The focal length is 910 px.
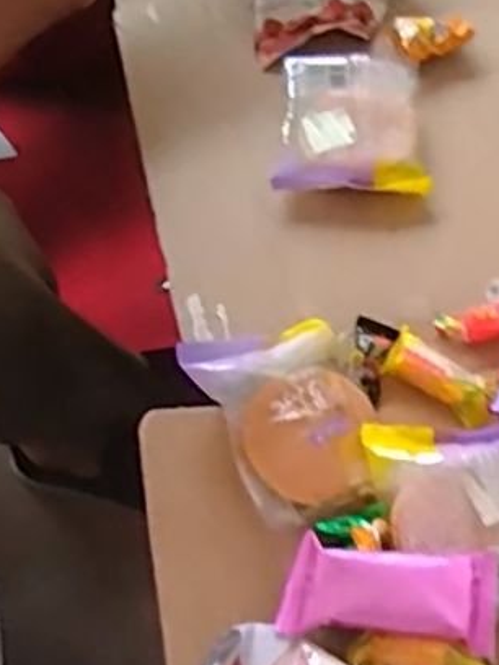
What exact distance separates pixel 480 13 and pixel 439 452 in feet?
1.132

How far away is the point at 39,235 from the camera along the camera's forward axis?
1.050 meters

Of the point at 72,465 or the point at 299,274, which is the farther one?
the point at 72,465

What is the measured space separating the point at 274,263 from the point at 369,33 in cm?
19.7

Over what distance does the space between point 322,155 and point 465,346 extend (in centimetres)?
15.1

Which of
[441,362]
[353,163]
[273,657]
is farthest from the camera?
[353,163]

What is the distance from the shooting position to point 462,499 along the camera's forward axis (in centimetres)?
44.4

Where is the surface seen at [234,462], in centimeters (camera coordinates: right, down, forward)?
(-0.7, 6.5, 47.0)

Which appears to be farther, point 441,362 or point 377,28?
point 377,28

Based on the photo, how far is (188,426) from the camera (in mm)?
471

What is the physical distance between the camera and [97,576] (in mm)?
1018

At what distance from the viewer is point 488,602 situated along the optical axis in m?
0.416

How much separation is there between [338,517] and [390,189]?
211 mm

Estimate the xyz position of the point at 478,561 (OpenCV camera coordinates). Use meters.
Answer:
(0.107, 0.106, 0.422)

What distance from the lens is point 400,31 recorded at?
604 millimetres

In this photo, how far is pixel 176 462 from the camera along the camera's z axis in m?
0.462

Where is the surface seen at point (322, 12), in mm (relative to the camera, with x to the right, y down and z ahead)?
(50, -222, 618)

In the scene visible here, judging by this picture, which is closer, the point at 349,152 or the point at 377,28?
the point at 349,152

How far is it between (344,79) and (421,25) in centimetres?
7.9

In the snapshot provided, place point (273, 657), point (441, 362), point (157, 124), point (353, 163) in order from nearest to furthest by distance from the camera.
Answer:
point (273, 657), point (441, 362), point (353, 163), point (157, 124)

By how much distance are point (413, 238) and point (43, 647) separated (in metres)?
0.659

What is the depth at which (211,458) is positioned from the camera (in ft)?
1.535

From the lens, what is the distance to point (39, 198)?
3.403 ft
